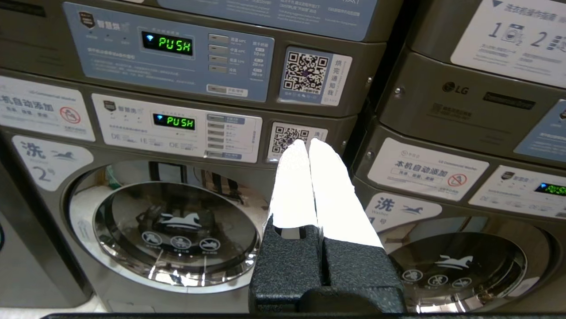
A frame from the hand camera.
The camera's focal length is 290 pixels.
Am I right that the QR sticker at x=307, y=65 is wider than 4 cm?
Yes.

